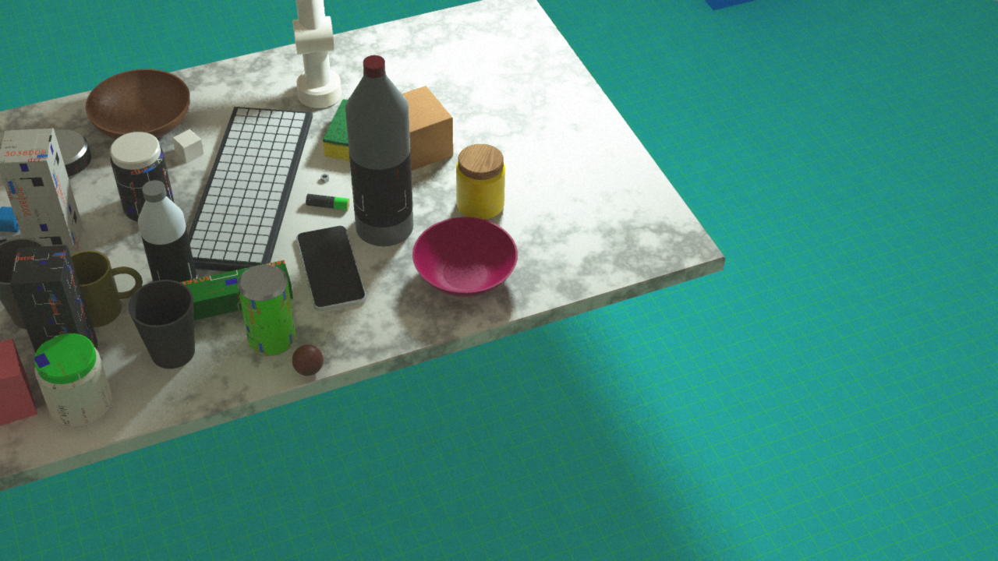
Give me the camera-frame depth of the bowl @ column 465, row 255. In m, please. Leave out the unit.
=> 1.98
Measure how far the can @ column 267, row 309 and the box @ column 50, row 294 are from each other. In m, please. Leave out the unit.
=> 0.27
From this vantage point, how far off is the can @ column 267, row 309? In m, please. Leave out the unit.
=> 1.77
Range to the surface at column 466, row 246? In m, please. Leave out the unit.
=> 1.98
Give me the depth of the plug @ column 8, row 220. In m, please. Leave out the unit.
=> 1.98
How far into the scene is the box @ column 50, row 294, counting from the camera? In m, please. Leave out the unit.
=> 1.68
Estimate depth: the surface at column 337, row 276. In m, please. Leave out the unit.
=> 1.94
